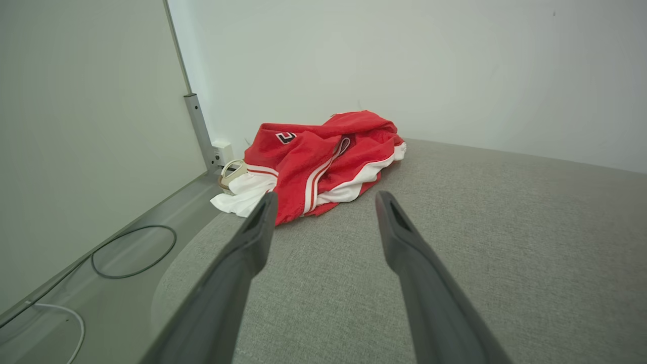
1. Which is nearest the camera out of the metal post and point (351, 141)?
point (351, 141)
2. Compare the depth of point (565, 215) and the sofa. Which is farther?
I don't see the sofa anywhere in the frame.
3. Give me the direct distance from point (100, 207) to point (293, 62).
approximately 0.636 meters
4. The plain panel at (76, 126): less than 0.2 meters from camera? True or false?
false
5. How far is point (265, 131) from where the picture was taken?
approximately 0.314 meters
